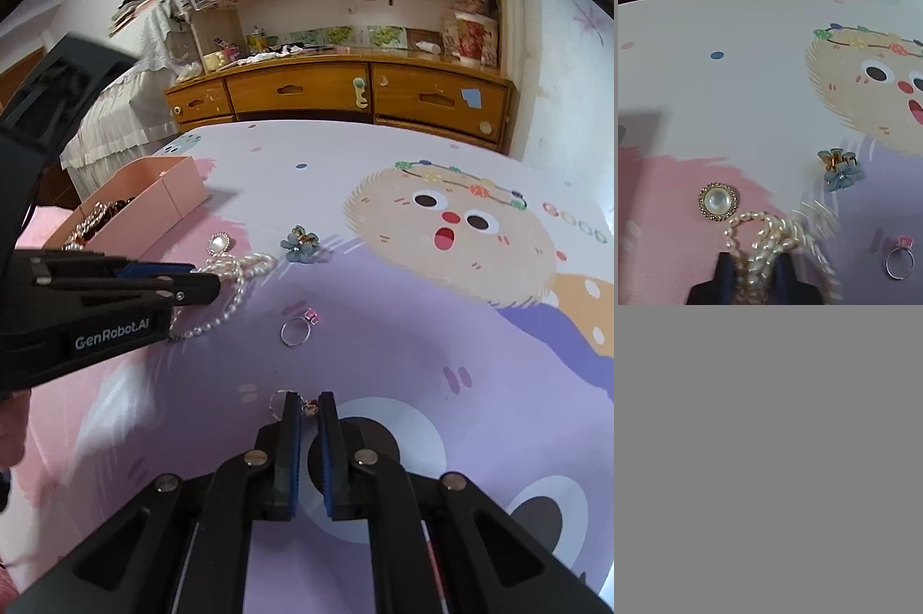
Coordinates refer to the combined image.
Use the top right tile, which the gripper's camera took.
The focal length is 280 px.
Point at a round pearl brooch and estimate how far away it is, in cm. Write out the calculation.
Position in the image: (717, 201)
Edges: (698, 195), (737, 208)
Span in pixels = √((737 − 698)² + (208 − 195)²) = 41 px
Real span ≈ 2.2 cm
Distance from the camera = focal length × real span / span in pixels = 280 × 2.2 / 41 = 15.0 cm
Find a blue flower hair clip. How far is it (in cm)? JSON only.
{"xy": [839, 168], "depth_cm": 14.0}
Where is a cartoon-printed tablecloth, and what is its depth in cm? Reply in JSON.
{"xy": [751, 76], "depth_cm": 18.7}
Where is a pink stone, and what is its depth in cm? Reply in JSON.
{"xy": [899, 263], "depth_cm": 12.8}
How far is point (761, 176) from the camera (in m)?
0.151
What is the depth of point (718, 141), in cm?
16.1
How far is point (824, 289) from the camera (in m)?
0.124
